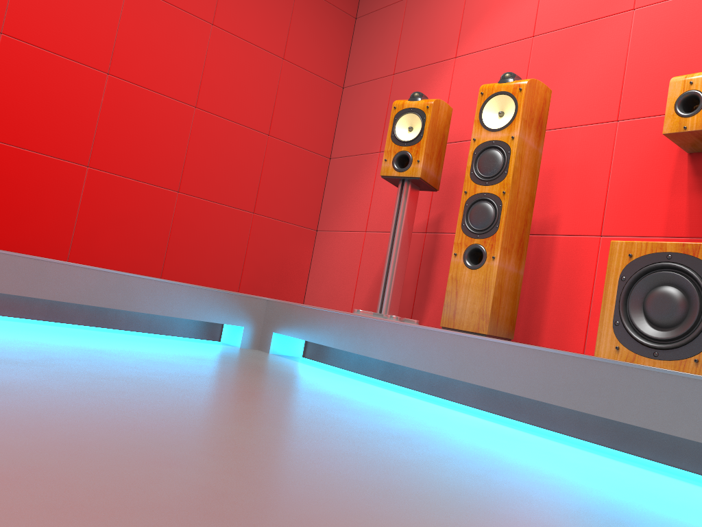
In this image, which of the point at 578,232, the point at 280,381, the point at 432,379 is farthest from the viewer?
the point at 578,232

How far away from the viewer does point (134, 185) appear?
10.8 feet

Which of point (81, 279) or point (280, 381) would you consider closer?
point (280, 381)

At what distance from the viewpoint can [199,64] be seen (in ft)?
11.4

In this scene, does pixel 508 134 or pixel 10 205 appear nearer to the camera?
pixel 508 134

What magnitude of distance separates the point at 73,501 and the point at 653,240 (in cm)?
229

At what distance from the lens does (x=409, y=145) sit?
2.74 m

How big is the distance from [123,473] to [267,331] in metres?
2.09

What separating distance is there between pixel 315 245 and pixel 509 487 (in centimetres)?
308

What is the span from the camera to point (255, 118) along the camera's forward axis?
374 cm

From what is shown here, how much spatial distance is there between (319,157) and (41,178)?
1.72m

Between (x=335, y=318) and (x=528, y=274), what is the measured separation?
93cm

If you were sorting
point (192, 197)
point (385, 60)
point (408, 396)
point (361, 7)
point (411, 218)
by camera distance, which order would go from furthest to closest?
point (361, 7) > point (385, 60) > point (192, 197) > point (411, 218) > point (408, 396)

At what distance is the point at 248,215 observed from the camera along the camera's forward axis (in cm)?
374

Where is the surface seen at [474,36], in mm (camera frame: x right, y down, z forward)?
(671, -1235, 3314)

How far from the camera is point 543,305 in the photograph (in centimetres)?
268

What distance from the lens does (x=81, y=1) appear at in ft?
10.1

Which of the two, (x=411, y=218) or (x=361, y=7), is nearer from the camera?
(x=411, y=218)

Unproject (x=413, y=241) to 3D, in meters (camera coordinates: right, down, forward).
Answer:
(0.34, -0.12, 3.37)

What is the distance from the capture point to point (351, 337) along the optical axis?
7.91 ft

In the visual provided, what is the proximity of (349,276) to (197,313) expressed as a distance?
124 cm

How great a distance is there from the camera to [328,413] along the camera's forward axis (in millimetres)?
1500

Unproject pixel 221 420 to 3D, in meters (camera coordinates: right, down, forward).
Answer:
(-0.26, 0.31, 1.20)
